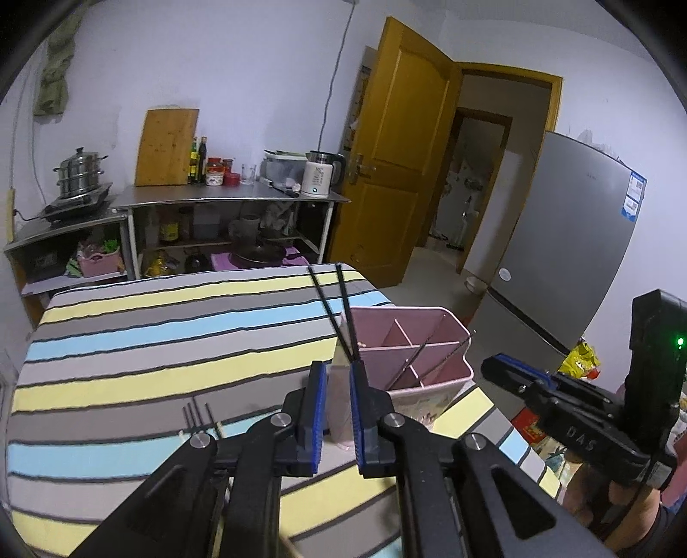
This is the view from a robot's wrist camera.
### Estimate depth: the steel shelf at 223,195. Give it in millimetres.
Approximately 1026 millimetres

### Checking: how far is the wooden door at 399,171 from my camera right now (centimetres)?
Approximately 155.9 centimetres

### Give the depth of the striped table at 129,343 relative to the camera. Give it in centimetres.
Approximately 31.1 centimetres

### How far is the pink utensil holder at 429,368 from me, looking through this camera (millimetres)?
Approximately 302 millimetres

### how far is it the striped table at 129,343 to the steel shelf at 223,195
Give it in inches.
Approximately 35.8 inches

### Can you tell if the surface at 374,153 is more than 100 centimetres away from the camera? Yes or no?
Yes

